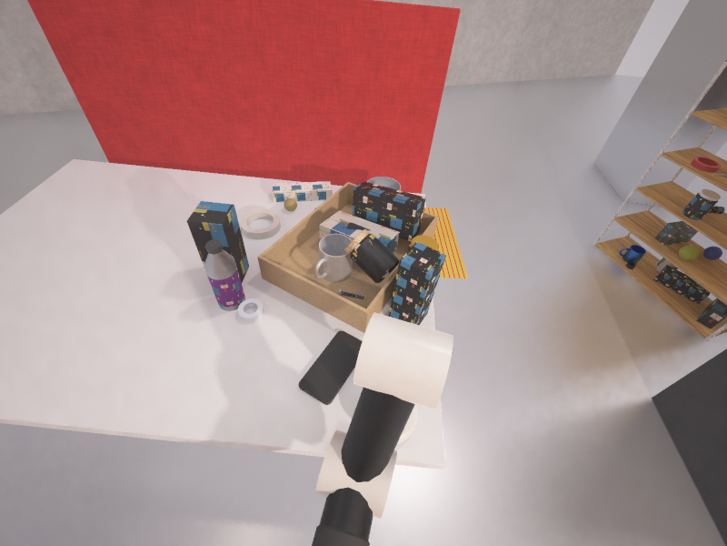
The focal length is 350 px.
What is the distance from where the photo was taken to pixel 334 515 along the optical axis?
429 mm

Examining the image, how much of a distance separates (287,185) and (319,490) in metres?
0.873

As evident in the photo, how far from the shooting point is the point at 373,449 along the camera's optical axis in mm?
416

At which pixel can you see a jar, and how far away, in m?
[372,256], 0.767 m

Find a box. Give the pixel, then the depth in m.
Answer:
(221, 228), 0.723 m

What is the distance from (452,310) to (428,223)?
0.759 meters

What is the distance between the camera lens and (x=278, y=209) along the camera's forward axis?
3.530 ft

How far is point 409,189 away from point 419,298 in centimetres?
75.0

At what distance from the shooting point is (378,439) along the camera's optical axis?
16.07 inches

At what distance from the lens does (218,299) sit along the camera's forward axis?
781 millimetres

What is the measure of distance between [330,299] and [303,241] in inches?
10.13

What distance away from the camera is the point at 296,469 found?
3.766 feet

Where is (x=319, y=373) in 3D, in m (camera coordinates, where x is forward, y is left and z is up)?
(0.703, 0.089, -0.202)

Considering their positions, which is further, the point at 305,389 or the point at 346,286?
the point at 346,286

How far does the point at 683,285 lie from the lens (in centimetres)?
177.3

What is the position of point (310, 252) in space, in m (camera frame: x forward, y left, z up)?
(0.947, 0.144, 0.055)

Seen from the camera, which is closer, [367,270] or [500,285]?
[367,270]

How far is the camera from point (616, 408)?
4.479 feet

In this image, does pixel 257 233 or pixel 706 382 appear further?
pixel 706 382
